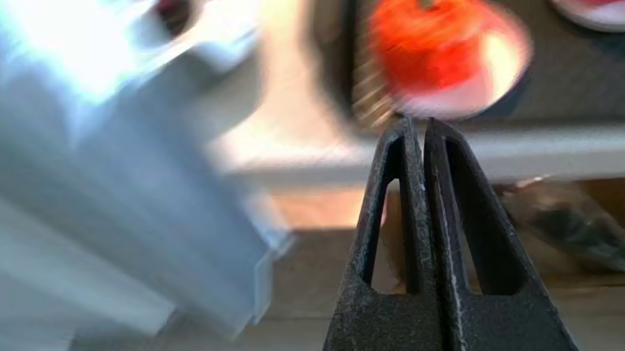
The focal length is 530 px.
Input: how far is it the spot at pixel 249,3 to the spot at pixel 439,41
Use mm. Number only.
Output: 161
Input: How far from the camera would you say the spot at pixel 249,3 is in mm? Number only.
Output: 405
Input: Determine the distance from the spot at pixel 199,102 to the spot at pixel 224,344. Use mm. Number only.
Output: 881
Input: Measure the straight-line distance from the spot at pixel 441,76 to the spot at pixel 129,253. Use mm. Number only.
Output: 215
